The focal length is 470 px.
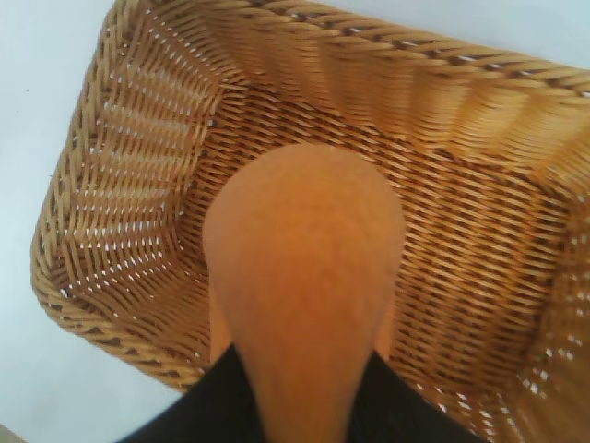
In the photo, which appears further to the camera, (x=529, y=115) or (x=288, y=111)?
(x=288, y=111)

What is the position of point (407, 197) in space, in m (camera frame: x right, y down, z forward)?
(0.064, -0.008, 0.273)

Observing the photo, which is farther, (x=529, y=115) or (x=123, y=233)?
(x=123, y=233)

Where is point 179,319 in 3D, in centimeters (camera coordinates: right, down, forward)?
(-6.4, 5.9, 25.5)

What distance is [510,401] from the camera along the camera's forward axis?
0.247 metres

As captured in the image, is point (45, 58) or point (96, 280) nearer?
point (96, 280)

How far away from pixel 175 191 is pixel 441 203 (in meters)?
0.162

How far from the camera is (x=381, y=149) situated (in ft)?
0.913

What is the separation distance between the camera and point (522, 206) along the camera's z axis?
257mm

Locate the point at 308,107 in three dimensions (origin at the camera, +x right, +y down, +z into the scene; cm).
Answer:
(0.6, -6.4, 29.0)

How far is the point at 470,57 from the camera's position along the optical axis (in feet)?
0.641

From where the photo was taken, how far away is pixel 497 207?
261mm

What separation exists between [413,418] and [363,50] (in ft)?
0.561

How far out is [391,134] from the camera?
0.900ft

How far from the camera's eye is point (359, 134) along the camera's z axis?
282 millimetres

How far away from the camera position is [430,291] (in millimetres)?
267

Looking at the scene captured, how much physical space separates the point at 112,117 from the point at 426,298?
197mm

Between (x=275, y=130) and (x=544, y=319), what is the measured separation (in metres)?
0.184

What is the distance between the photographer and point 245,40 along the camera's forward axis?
253 millimetres

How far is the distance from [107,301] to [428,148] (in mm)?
194

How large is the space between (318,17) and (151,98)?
109mm
